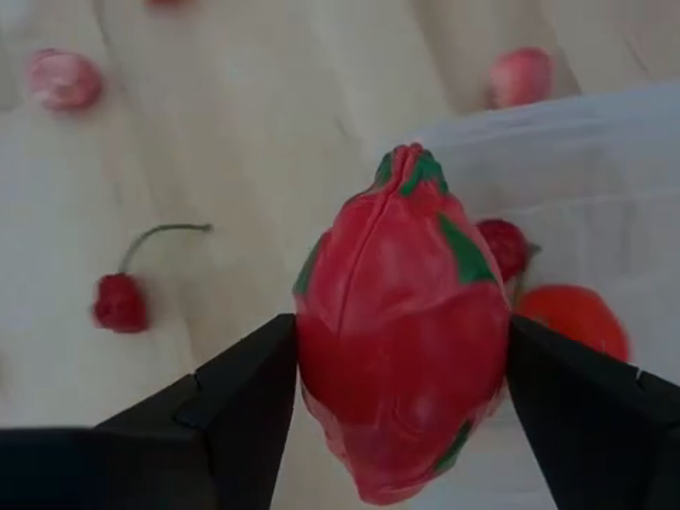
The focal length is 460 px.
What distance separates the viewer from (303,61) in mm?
202

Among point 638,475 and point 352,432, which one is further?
point 352,432

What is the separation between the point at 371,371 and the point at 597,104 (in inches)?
6.41

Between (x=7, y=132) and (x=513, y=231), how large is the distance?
8.98 inches

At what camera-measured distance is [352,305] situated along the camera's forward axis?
0.280 ft

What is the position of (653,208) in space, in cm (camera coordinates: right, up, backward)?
(12.4, 1.8, -17.5)

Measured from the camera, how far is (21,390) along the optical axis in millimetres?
199

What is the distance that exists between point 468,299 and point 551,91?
14.1 cm

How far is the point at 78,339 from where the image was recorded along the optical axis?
0.651 ft

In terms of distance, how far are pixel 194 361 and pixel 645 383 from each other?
164 millimetres

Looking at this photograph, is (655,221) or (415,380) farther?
(655,221)

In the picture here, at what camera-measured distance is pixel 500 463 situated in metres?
0.170

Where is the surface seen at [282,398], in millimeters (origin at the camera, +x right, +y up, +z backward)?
(-11, -28, -91)

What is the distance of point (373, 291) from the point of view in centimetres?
8.5

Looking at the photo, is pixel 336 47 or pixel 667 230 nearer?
pixel 667 230

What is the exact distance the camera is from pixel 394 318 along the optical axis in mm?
84

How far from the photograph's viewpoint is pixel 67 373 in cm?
19.7
